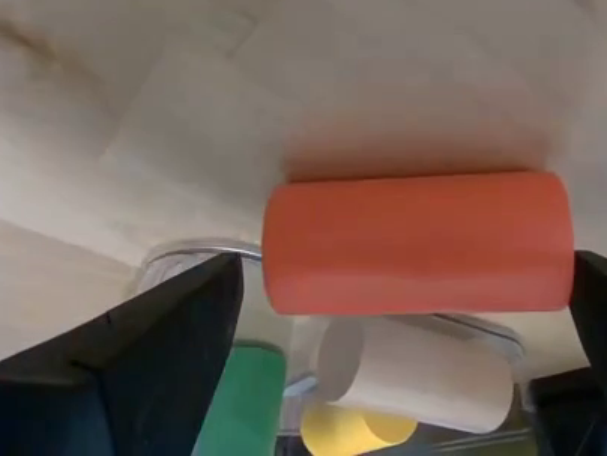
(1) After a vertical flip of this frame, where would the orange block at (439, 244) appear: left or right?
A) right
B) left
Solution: A
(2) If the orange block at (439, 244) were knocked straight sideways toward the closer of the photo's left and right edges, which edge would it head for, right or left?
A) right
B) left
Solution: A
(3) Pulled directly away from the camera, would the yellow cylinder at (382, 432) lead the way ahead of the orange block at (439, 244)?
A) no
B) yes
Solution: B
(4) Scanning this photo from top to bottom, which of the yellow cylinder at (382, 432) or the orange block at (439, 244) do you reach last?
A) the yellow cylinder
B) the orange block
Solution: A
